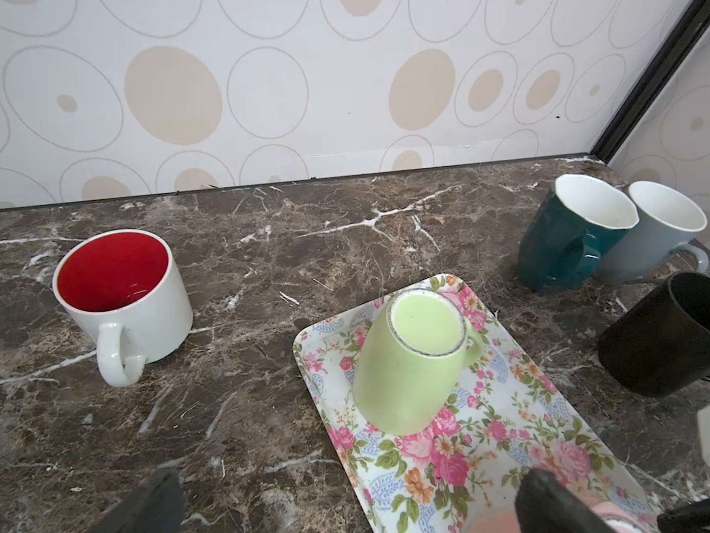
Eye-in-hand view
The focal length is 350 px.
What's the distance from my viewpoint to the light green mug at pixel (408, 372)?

about 0.237 m

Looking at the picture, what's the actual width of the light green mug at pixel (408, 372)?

about 0.073 m

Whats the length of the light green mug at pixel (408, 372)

about 0.119 m

